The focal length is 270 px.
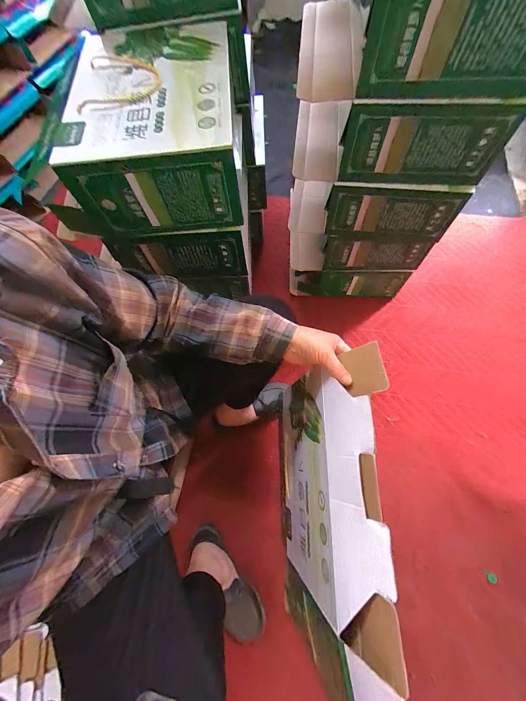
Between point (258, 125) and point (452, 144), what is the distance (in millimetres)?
678

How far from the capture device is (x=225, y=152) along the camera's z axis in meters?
0.386

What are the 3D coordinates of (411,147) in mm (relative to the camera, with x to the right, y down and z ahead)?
(266, -364, 490)

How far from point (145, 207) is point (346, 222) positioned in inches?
17.27

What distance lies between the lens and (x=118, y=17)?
1.699ft

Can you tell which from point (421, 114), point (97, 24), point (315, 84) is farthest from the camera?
point (315, 84)

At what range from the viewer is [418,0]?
33.6 centimetres

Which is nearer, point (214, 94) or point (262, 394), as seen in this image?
point (214, 94)

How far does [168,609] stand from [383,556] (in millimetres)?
327

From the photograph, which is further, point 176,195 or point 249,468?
point 249,468

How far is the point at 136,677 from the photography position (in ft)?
1.124

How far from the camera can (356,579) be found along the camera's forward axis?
31.9 cm

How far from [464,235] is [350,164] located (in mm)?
770

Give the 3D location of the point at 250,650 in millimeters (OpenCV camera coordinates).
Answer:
(-27, 664, 606)

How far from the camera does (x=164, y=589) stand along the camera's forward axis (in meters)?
0.415

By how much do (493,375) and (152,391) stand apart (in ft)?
3.197

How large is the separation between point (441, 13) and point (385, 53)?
0.217ft

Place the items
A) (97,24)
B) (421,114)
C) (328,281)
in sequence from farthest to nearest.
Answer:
(328,281) → (97,24) → (421,114)

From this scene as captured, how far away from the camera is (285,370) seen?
35.64 inches

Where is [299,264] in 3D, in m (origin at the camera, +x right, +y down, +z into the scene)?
(0.108, -0.257, 0.822)

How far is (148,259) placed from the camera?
56.5 centimetres

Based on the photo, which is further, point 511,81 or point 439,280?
point 439,280

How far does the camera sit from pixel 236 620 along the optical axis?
22.71 inches
